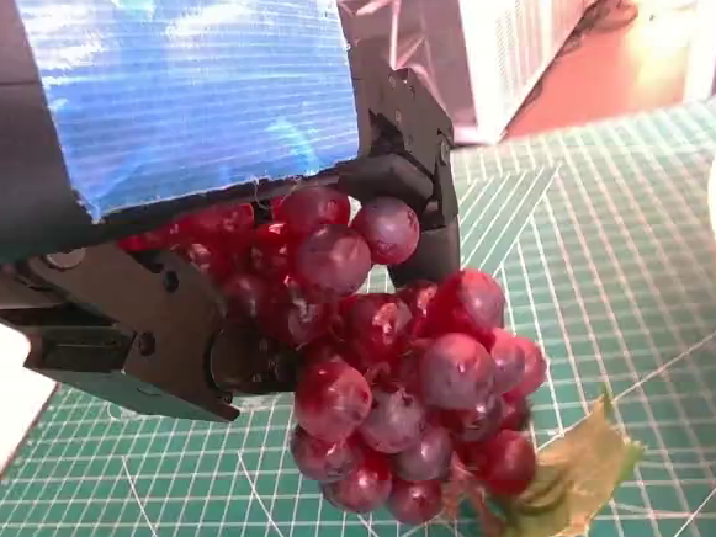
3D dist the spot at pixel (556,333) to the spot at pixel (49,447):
25.1 cm
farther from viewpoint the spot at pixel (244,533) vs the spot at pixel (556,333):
the spot at pixel (556,333)
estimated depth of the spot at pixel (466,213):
29.1 cm
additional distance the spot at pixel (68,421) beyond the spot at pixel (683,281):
4.5 cm
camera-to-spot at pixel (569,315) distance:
21.1 cm
